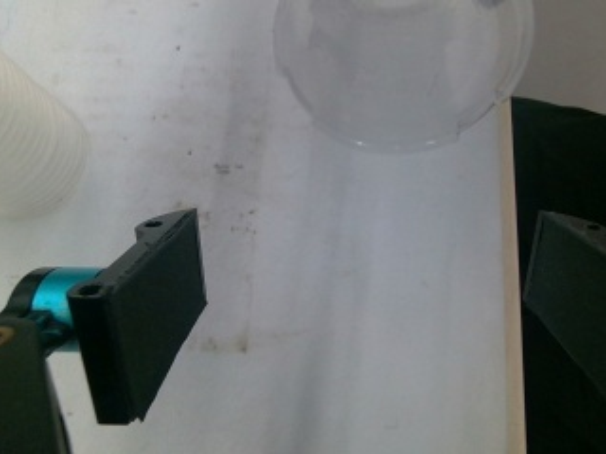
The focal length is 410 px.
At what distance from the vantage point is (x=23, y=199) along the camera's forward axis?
0.211 metres

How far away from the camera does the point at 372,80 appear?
0.825 feet

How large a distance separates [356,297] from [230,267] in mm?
70

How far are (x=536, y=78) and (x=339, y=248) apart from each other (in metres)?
0.899

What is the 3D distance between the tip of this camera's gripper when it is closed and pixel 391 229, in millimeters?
122

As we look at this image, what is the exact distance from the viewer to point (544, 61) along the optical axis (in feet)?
2.939

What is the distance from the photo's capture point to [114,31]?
0.256 metres

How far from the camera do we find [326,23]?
0.853 feet

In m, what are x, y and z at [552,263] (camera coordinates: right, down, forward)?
(0.055, 0.008, 0.087)

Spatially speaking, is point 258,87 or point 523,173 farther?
point 523,173

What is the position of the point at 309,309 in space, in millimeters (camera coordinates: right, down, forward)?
(4, 44, 220)

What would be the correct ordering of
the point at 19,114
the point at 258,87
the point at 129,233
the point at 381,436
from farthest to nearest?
the point at 258,87 > the point at 129,233 > the point at 381,436 > the point at 19,114

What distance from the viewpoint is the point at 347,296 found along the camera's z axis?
0.222 metres

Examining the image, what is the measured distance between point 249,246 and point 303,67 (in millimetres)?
116

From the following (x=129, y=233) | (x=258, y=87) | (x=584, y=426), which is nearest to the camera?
(x=129, y=233)

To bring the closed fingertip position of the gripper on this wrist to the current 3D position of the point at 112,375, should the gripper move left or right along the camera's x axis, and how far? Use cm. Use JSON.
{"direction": "left", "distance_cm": 4.8}

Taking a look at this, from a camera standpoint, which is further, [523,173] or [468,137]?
[523,173]

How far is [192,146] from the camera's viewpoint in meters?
0.240

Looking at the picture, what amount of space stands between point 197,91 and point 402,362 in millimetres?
193

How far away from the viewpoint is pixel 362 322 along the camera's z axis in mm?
219

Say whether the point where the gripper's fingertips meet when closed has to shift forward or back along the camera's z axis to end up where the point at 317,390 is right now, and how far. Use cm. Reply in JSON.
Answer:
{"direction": "forward", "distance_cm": 9.8}

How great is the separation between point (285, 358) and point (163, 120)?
5.96 inches

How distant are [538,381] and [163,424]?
1.015 ft

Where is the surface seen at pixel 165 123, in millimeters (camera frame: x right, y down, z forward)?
(-79, -60, 242)

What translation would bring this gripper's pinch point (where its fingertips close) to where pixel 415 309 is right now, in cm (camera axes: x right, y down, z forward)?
(4.5, 3.7, 10.8)

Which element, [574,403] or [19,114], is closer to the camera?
[19,114]

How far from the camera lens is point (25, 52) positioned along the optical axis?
0.251 meters
